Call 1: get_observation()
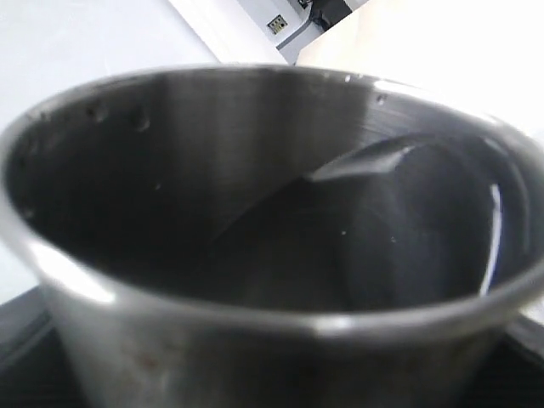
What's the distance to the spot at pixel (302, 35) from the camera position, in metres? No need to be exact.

4.14

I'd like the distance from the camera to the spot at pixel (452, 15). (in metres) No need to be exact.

0.54

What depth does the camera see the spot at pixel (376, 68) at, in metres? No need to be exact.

0.60

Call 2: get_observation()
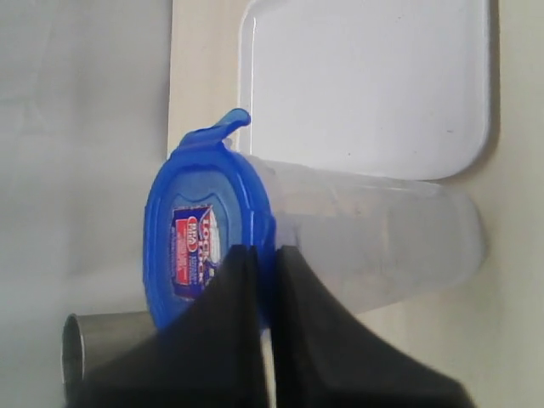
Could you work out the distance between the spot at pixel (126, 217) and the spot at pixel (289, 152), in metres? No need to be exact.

0.29

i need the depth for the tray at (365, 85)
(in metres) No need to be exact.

0.31

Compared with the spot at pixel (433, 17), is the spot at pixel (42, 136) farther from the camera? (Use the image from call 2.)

yes

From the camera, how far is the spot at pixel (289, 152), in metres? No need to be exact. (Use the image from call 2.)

0.38

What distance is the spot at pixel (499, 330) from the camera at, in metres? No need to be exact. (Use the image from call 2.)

0.23

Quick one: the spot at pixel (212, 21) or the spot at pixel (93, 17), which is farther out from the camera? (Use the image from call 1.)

spot at pixel (212, 21)

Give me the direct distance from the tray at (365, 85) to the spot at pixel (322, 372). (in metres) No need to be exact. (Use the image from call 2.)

0.28

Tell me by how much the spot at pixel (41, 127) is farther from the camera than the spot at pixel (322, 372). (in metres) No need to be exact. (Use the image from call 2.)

0.46

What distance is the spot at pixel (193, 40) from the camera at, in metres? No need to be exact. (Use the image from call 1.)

0.70

